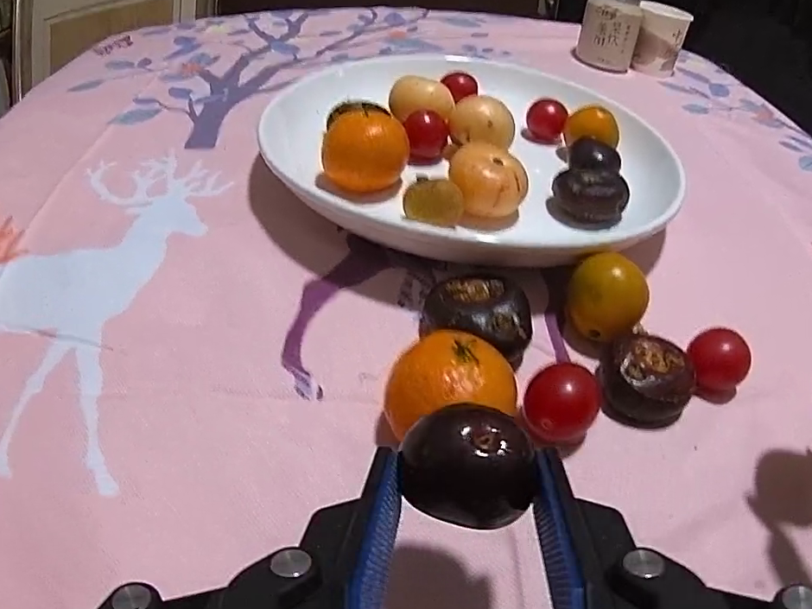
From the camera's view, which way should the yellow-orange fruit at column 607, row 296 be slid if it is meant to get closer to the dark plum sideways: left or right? left
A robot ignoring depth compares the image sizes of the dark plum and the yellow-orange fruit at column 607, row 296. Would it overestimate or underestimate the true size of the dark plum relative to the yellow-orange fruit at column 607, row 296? overestimate
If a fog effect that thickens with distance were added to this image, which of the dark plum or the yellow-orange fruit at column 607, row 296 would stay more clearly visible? the dark plum
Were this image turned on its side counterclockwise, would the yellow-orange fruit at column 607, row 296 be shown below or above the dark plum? above
